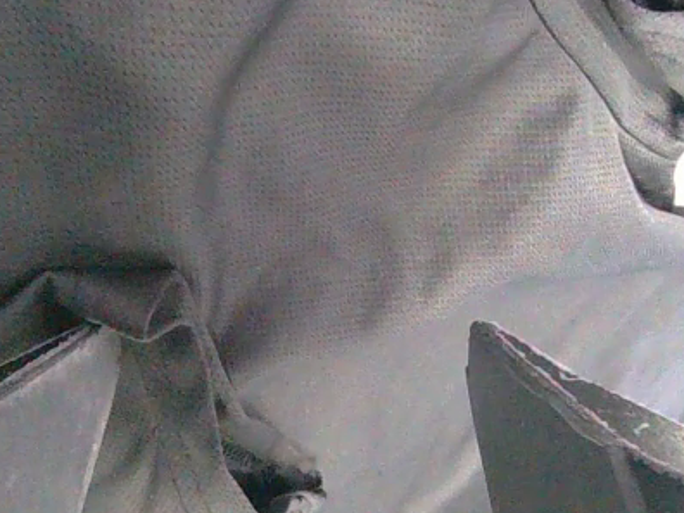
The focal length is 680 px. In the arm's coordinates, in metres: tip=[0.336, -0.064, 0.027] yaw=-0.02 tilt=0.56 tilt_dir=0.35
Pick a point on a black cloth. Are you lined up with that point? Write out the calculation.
Black cloth: pixel (196, 387)
Spot straight below the gripper: (246, 279)
Gap right in the picture ≈ -0.018 m
Gap up in the picture ≈ -0.022 m
Picture right, in the arm's axes = (cos(yaw), sin(yaw)) = (cos(-0.02), sin(-0.02)) = (1.000, -0.020)
Picture up, in the arm's axes = (-sin(yaw), cos(yaw)) = (0.020, 1.000)
Move = gap right × picture right + gap up × picture up = -0.018 × (1.000, -0.020) + (-0.022) × (0.020, 1.000) = (-0.018, -0.022) m
New position = tip + move = (0.336, -0.064) + (-0.018, -0.022) = (0.318, -0.086) m
Length of the move = √((-0.018)² + (-0.022)²) = 0.028 m
Lined up (within 0.02 m)? 0.028 ≥ 0.02, so no
